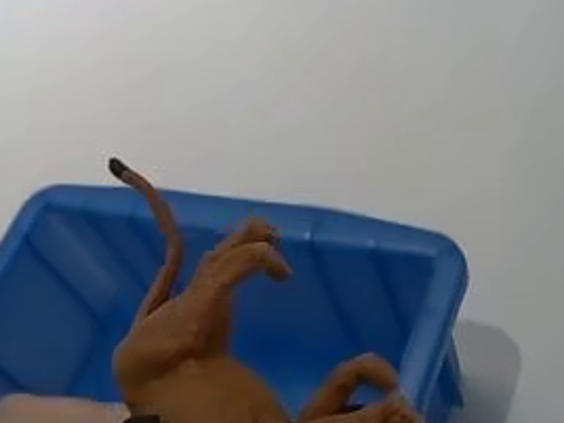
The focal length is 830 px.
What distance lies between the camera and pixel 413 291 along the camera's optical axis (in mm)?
279

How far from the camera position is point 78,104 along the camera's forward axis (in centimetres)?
47.8

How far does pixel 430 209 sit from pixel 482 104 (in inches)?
2.38

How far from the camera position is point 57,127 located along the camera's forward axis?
0.473 meters

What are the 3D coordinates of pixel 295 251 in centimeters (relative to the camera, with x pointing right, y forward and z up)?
(0.4, 28.6, -1.4)

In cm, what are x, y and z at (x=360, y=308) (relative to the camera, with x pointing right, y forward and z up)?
(2.8, 30.3, -3.5)

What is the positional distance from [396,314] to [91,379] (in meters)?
0.141

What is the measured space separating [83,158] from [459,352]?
0.235 meters

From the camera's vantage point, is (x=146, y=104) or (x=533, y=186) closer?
(x=533, y=186)

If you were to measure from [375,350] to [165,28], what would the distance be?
0.842 ft

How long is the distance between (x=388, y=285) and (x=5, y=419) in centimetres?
14.5

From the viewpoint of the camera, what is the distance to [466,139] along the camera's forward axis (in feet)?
1.238

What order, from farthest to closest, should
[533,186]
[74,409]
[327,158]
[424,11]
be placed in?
[424,11]
[327,158]
[533,186]
[74,409]

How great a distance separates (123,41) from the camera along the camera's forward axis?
0.498 meters

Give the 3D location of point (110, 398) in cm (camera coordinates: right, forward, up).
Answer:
(-7.3, 34.7, -8.0)

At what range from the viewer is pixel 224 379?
16.8cm

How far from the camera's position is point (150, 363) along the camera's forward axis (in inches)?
6.70

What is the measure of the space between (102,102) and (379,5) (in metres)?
0.164

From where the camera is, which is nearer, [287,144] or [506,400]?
[506,400]

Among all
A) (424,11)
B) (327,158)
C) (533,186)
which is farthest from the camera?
(424,11)

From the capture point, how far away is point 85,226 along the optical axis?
0.329 meters

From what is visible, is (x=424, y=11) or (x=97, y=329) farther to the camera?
(x=424, y=11)

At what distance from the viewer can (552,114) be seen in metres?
0.371
